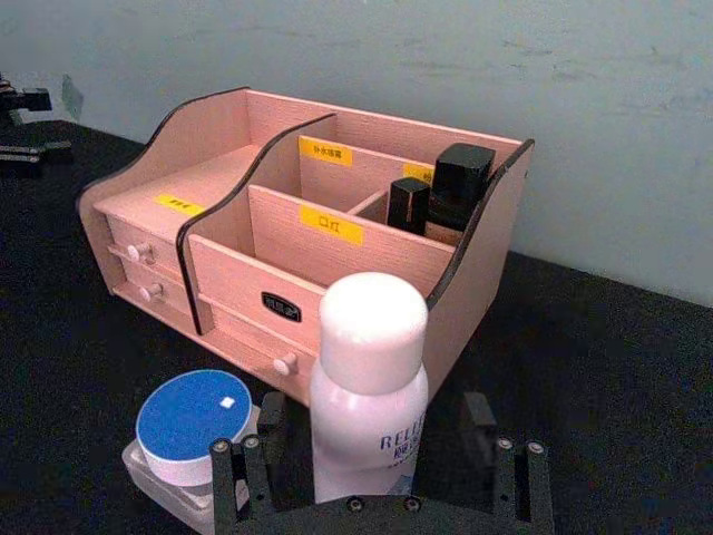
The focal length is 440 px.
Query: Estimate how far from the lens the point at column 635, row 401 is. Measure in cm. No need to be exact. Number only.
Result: 29
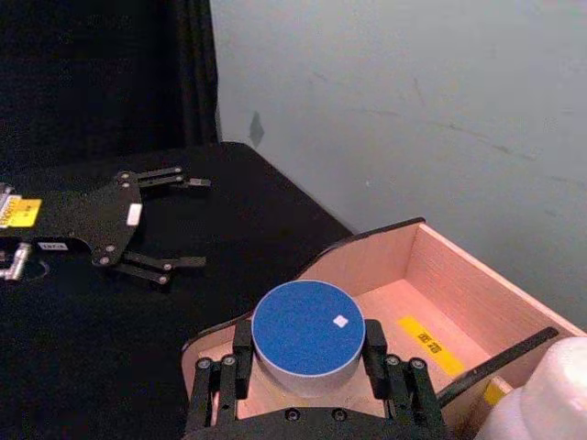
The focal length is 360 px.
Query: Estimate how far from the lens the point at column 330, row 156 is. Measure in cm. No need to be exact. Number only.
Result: 52
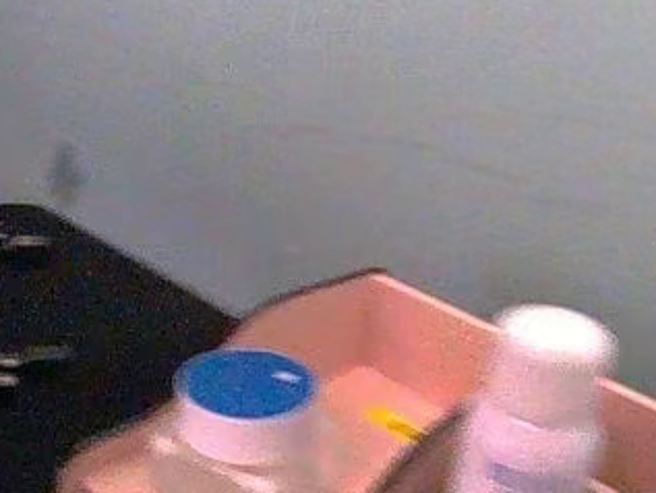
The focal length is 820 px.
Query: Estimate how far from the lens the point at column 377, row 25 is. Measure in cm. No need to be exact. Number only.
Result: 51
